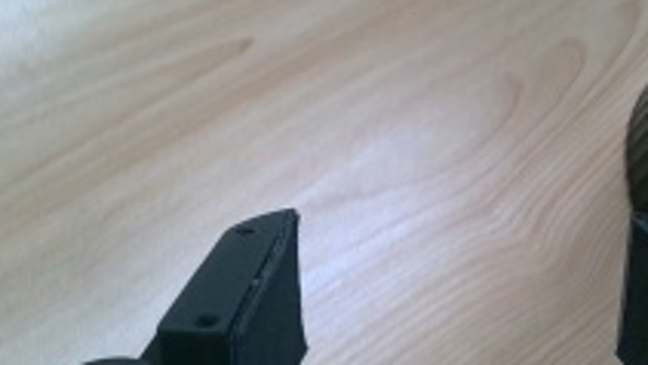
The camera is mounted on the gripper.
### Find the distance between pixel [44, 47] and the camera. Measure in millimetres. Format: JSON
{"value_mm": 202}

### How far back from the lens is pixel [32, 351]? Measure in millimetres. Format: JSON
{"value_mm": 155}

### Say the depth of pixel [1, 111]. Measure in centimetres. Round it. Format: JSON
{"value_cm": 19}

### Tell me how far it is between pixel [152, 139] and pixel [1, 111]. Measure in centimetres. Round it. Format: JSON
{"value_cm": 4}

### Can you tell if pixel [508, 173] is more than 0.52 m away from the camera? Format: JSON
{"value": false}

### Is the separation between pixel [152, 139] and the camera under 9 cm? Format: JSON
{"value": false}

